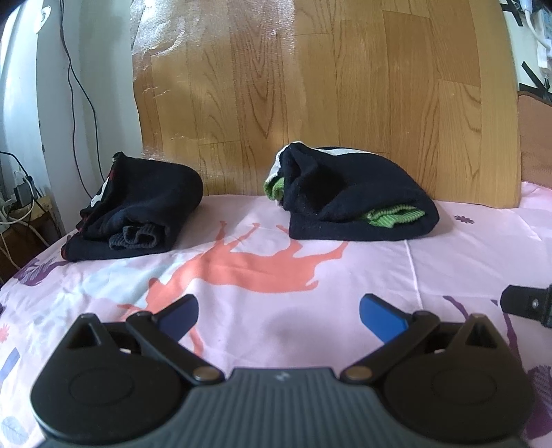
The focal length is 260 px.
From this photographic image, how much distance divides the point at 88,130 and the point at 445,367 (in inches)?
29.30

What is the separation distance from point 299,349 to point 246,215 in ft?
0.767

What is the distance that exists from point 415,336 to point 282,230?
0.245 m

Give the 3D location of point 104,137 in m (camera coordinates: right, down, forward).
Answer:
(-0.447, -0.252, 0.499)

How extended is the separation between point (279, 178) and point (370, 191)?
5.16 inches

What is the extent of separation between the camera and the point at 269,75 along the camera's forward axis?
0.385 meters

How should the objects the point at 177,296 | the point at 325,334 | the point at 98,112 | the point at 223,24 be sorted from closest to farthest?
the point at 325,334, the point at 177,296, the point at 223,24, the point at 98,112

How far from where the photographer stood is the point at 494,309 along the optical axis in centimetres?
15.9

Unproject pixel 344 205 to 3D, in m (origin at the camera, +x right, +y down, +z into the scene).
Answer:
(0.070, -0.035, 0.279)

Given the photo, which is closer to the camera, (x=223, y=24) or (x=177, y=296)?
(x=177, y=296)

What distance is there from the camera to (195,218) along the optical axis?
36.3 cm

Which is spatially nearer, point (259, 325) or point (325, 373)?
point (325, 373)

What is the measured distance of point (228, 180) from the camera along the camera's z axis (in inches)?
18.84

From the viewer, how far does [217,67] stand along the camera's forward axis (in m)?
0.394

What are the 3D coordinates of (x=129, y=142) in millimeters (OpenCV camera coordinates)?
(-393, -244, 545)

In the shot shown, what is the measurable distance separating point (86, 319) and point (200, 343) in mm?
101

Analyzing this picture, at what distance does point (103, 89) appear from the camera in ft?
1.413

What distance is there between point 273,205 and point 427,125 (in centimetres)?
29.0

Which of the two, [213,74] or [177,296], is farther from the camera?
[213,74]

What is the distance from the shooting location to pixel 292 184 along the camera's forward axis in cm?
30.8

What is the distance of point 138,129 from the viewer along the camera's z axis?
1.720ft

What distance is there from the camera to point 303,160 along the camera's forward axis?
324 millimetres

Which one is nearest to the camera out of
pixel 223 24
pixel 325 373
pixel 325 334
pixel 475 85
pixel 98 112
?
pixel 325 373
